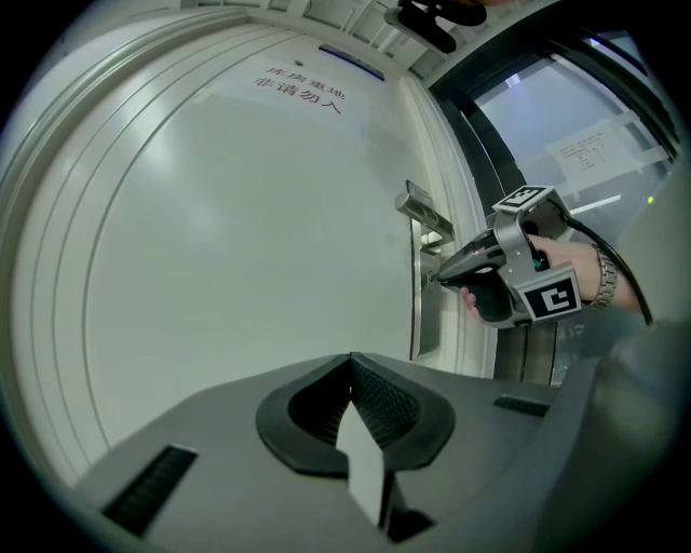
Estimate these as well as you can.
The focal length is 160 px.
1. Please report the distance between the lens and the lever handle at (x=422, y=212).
approx. 7.3 inches
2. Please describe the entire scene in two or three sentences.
A large, pale door with red Chinese characters near its top fills much of the wide-angle view, and it has a metal handle on its right side. A hand wearing a metal wristwatch holds a dark and silver device bearing square black-and-white markers close to the lock. A gripper is visible at the bottom, and a dark-framed glass panel with a sheet of paper attached stands on the right.
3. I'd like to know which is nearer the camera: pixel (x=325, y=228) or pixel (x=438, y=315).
pixel (x=325, y=228)
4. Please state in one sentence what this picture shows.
The picture shows a fisheye view of a closed pale door with red Chinese lettering, while a person's hand holds a gripper-like device with black-and-white markers near the lock.
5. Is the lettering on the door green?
No, it is red.
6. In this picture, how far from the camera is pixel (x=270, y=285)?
approx. 6.1 inches
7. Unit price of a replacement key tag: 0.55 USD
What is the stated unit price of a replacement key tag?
The stated unit price is 0.55 USD.
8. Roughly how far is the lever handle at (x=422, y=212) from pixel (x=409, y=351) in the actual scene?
approx. 8.0 inches
